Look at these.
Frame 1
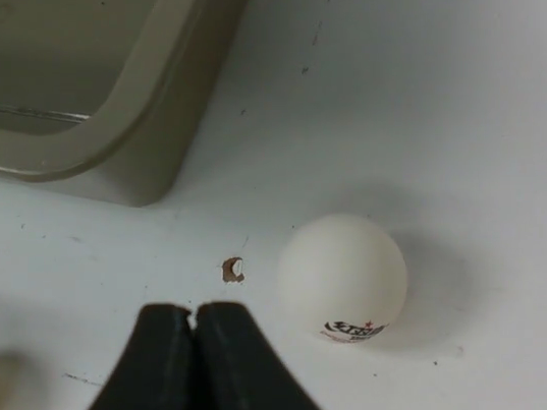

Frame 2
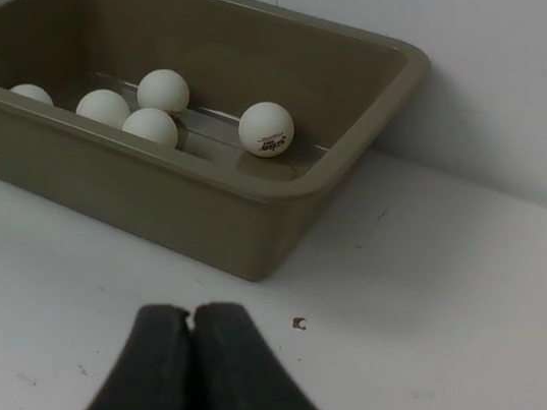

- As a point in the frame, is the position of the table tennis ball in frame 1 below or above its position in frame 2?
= below
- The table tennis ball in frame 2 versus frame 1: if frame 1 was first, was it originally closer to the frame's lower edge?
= yes
